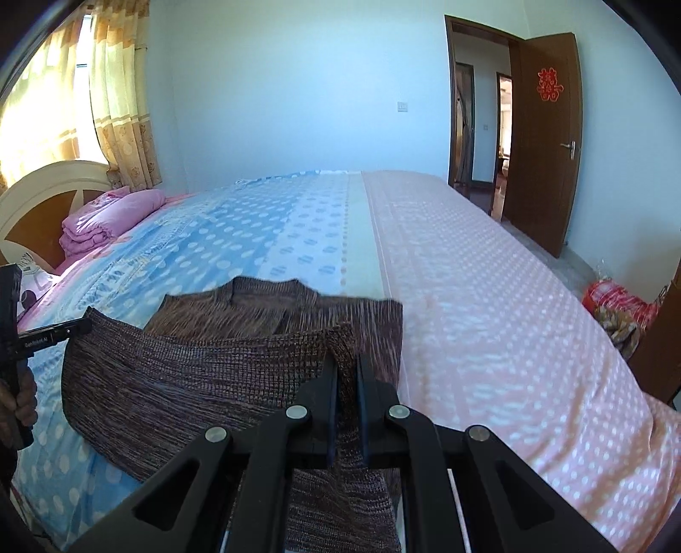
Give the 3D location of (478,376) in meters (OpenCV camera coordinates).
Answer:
(0.154, 0.094, 0.261)

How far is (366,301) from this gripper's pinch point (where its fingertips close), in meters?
0.24

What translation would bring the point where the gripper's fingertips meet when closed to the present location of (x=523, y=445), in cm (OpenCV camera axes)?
(17.7, 11.3, 5.1)

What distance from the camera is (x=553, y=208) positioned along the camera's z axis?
5.378ft

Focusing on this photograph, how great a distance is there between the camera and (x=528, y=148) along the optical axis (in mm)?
1746

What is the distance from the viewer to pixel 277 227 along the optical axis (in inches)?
25.55

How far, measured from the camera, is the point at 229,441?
6.0 cm

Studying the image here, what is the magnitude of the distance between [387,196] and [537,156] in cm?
204.9

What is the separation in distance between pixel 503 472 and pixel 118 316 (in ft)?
2.04

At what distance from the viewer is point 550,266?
1611 millimetres

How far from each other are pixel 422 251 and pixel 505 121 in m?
4.33

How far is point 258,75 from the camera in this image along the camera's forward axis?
1584mm

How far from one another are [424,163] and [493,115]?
2.39 m

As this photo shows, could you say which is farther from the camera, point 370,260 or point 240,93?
point 240,93

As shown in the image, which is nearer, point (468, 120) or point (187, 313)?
point (187, 313)

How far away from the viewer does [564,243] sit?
168.4 centimetres

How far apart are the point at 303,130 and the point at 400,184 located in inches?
56.71

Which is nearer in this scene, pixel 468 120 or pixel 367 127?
pixel 367 127

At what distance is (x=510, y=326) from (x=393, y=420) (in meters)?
0.33

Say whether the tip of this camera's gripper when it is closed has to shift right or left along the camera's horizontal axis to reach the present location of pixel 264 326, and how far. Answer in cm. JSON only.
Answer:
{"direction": "left", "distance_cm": 10.7}

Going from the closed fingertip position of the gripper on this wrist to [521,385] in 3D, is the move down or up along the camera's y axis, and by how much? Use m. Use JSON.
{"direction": "down", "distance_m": 0.070}

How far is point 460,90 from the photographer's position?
104.45 inches

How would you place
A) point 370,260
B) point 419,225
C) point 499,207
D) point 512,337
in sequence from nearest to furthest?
1. point 512,337
2. point 370,260
3. point 419,225
4. point 499,207

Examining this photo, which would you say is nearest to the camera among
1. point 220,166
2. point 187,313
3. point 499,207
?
point 187,313

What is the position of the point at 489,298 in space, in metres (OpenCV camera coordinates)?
(0.232, 0.008, 0.370)

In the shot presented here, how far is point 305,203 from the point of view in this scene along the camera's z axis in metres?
0.81

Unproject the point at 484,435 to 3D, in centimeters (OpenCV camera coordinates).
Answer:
(4.1, 4.1, 5.9)
